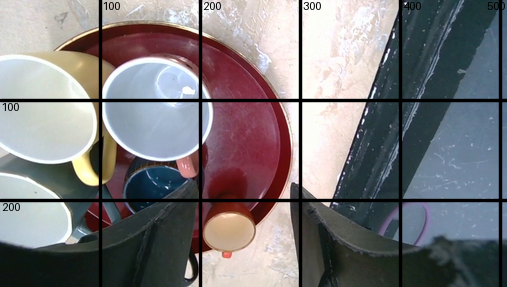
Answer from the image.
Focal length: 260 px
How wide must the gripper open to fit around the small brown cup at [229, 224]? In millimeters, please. 66
